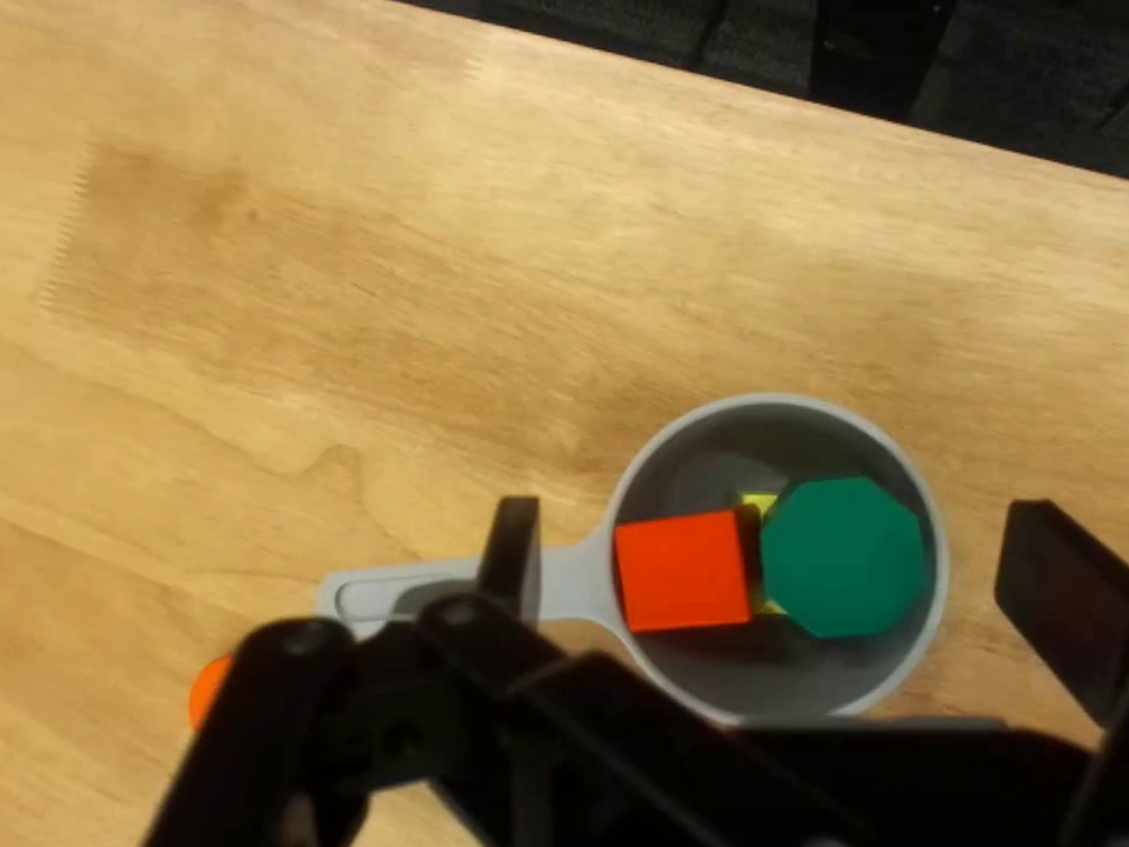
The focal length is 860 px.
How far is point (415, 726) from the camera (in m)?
0.114
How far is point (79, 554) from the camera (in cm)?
32.2
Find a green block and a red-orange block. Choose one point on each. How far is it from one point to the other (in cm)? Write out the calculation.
Green block: pixel (843, 558), depth ~ 21.2 cm
Red-orange block: pixel (681, 572), depth ~ 21.6 cm
Difference in the image plane ~ 4.0 cm
Depth difference = 21.6 - 21.2 = 0.4 cm
Straight-line distance = sqrt(difference in the image plane**2 + depth difference**2) = sqrt(4.0**2 + 0.4**2) = 4.0 cm
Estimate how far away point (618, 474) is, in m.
0.284
